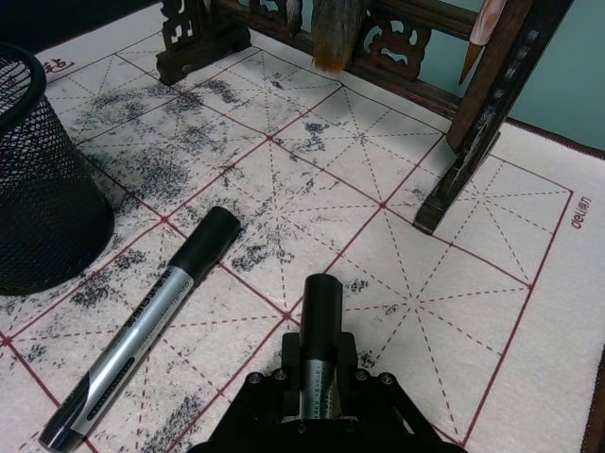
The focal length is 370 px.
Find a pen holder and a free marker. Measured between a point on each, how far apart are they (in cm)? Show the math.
Pen holder: at (38, 189), depth ≈ 16.8 cm
Free marker: at (152, 330), depth ≈ 18.1 cm
Difference across the image ≈ 8.3 cm
Depth difference = 18.1 − 16.8 = 1.3 cm
Total distance = √(difference across the image² + depth difference²) = √(8.3² + 1.3²) = 8.4 cm
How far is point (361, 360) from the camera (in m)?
0.186
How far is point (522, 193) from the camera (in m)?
0.259
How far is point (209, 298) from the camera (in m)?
0.203
